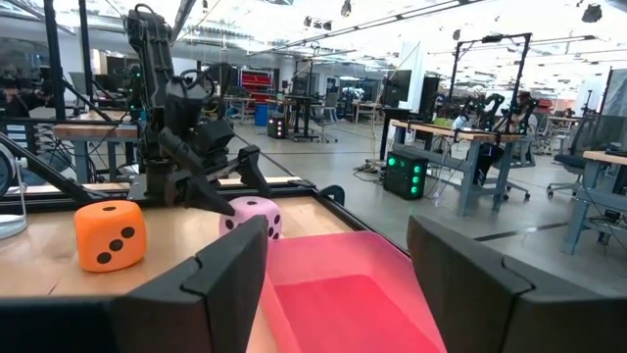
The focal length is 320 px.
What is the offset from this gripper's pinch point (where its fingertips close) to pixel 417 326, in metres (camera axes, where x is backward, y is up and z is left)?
(-0.268, -0.162, -0.115)

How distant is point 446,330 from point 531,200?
4.57m

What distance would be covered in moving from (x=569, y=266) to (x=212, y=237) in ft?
8.96

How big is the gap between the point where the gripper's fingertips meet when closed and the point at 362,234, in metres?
0.40

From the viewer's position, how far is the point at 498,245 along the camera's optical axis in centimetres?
254.1

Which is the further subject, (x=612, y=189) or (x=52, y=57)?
(x=612, y=189)

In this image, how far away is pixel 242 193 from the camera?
75.1 cm

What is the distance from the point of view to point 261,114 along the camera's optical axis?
5952 millimetres

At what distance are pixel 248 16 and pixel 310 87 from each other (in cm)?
158.2

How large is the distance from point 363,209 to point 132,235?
2743 mm

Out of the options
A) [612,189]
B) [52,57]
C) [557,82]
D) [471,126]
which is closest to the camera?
[52,57]

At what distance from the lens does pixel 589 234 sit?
293.2cm

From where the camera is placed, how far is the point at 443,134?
3157 mm

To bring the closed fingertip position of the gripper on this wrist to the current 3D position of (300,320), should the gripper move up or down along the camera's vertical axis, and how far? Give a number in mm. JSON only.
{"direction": "down", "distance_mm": 153}

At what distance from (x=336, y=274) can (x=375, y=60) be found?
6.06 meters

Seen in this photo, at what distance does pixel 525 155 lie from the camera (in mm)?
3986

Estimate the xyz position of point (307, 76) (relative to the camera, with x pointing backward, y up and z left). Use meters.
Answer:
(-5.782, 1.778, 0.097)

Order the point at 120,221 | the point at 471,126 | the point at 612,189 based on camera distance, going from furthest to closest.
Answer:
the point at 471,126, the point at 612,189, the point at 120,221

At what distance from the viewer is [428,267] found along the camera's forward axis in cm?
9.1

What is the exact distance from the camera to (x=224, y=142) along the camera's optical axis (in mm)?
531

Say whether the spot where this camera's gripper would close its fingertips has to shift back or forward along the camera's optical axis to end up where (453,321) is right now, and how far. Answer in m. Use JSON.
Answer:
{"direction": "back", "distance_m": 0.029}

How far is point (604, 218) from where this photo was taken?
270.9 centimetres

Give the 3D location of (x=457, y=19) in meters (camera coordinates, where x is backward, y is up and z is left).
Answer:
(-5.224, 2.576, -2.394)

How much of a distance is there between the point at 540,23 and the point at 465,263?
6.47 metres

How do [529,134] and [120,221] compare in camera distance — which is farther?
[529,134]

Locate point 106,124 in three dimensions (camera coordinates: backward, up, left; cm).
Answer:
(-184.0, 29.6, 120.2)

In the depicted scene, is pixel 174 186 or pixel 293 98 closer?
pixel 174 186
